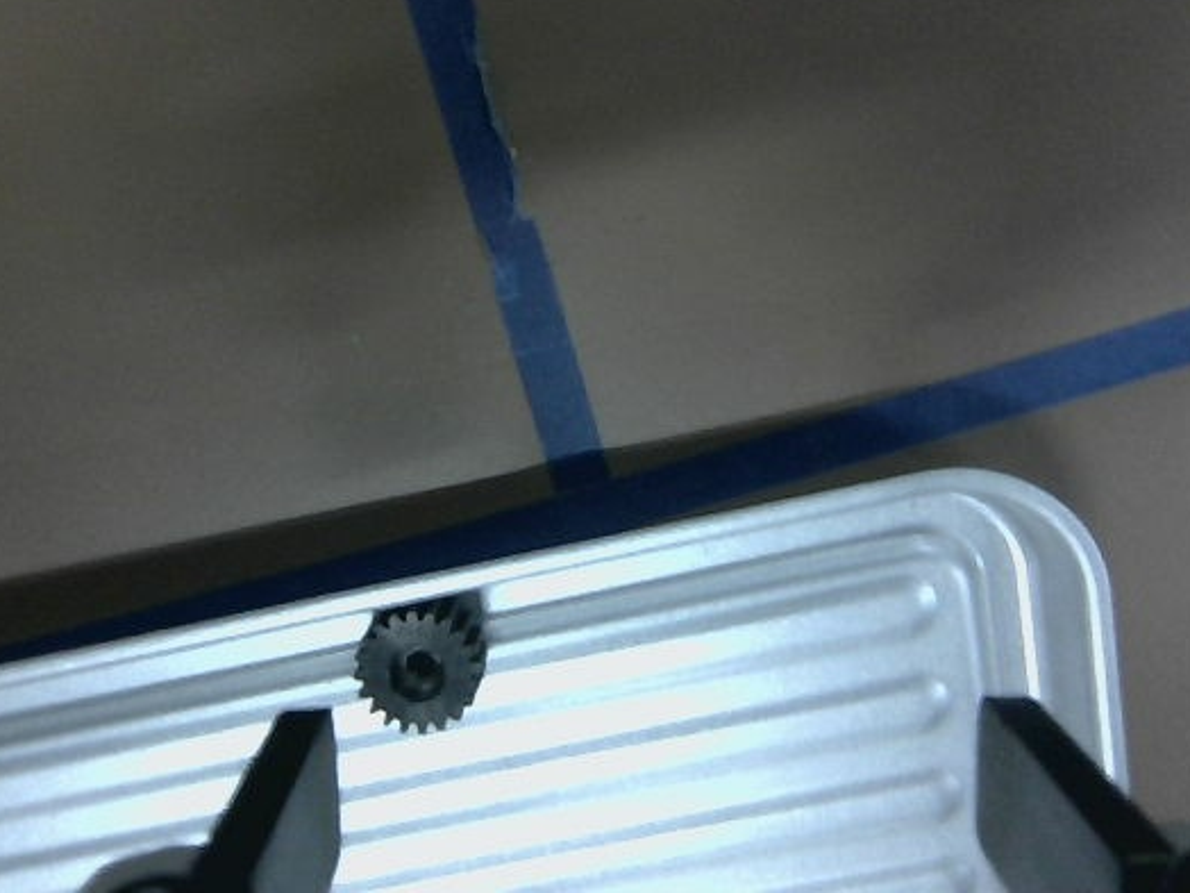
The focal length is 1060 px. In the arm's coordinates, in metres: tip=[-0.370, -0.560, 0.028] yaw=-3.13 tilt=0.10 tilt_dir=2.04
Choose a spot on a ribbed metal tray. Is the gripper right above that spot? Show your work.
Ribbed metal tray: at (795, 712)
Where the gripper would land: (630, 633)
Offset right in the image ~ 0.031 m
Offset up in the image ~ -0.017 m
Image right, in the arm's axes = (cos(yaw), sin(yaw)) = (cos(-3.13), sin(-3.13)) = (-1.000, -0.012)
Image up, in the arm's axes = (-sin(yaw), cos(yaw)) = (0.012, -1.000)
Move = offset right * image right + offset up * image up = 0.031 * (-1.000, -0.012) + (-0.017) * (0.012, -1.000) = (-0.031, 0.017) m
Goal = tip + move = (-0.370, -0.560) + (-0.031, 0.017) = (-0.401, -0.543) m
Distance to move = sqrt((-0.031)**2 + 0.017**2) = 0.035 m
Lined up (within 0.02 m)? 0.035 >= 0.02, so no
